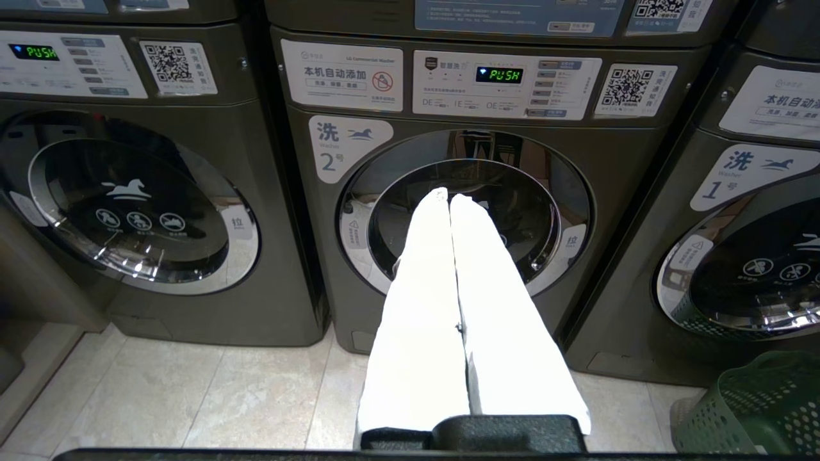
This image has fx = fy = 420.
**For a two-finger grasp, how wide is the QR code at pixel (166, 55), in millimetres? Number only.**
62

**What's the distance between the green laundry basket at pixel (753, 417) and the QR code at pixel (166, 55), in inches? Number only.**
65.3

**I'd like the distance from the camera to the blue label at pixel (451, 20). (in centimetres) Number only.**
57.9

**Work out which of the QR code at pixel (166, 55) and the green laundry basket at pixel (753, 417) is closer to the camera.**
QR code

